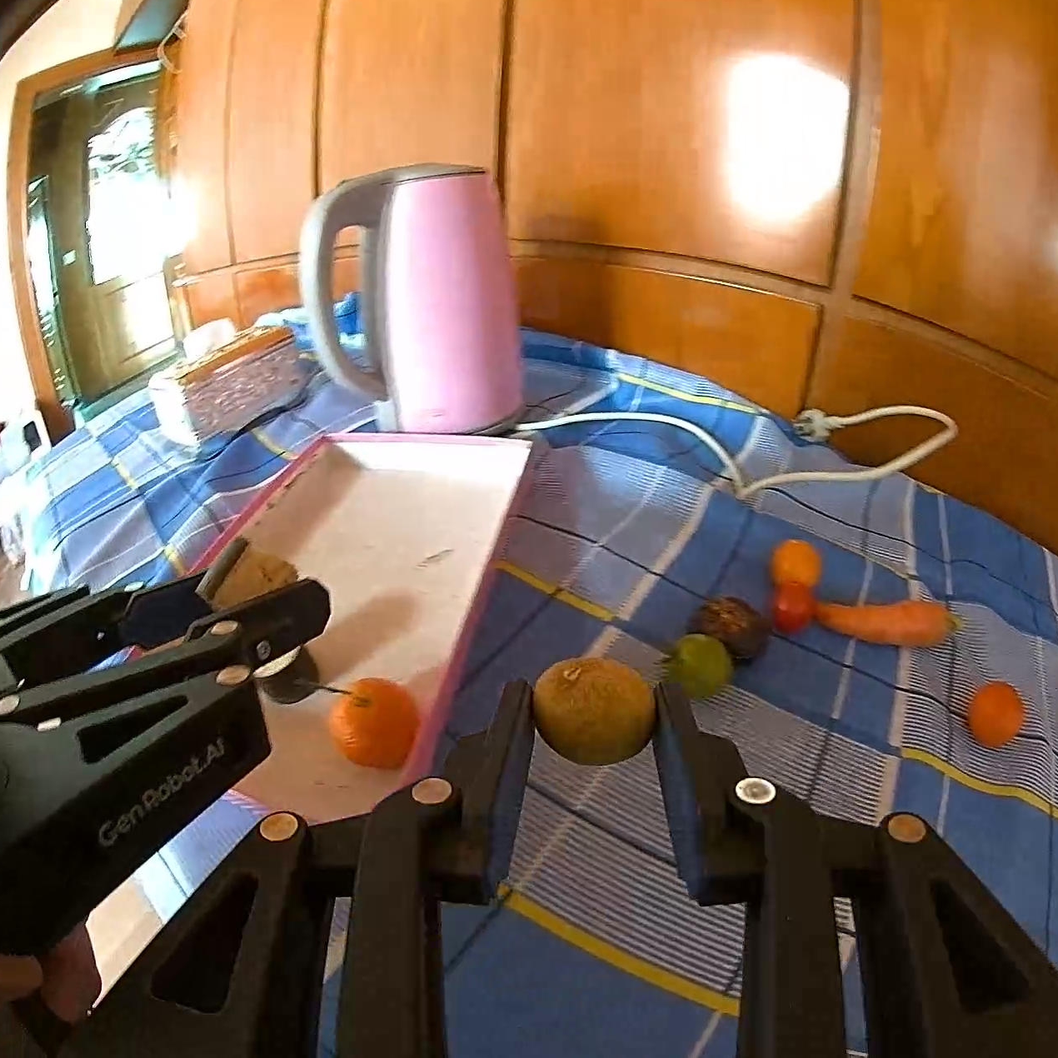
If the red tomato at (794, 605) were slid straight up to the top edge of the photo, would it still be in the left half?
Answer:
No.
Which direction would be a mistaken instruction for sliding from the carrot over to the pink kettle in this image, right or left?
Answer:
Right.
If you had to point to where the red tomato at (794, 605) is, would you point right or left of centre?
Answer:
Right.
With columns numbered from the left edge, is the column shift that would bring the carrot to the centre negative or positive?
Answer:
Negative.
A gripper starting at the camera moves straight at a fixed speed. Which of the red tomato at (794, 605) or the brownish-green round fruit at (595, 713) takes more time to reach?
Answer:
The red tomato.
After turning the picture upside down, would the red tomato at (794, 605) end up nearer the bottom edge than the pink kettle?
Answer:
No.
